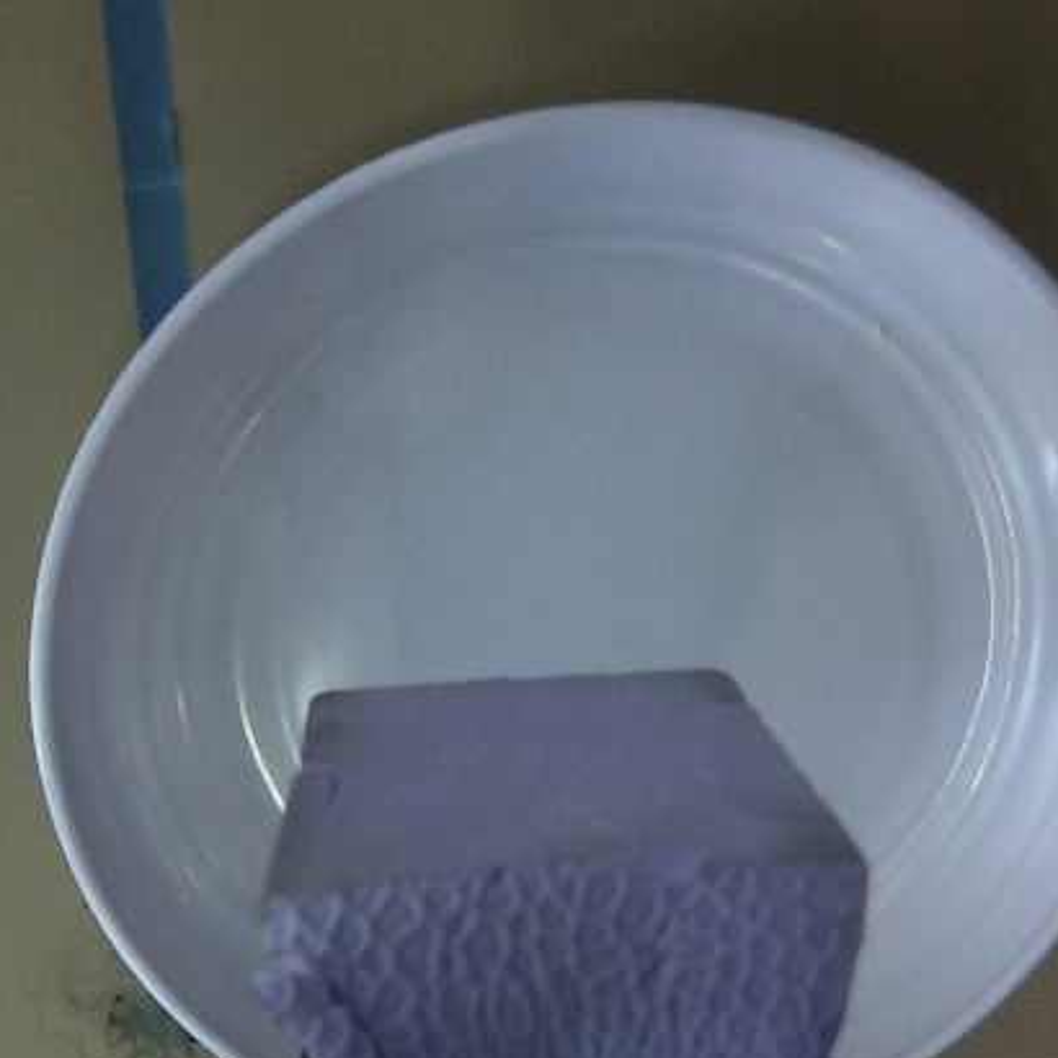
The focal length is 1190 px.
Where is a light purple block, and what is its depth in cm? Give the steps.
Pixel: (563, 909)
Edge pixels: (272, 954), (852, 954)
Apparent size = 852 - 272 = 580 px
Actual size ≈ 6.0 cm
Distance from the camera = focal length × actual size / apparent size = 1190 × 6.0 / 580 = 12.3 cm
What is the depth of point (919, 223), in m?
0.19
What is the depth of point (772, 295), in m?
0.20
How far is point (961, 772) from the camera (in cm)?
23.6
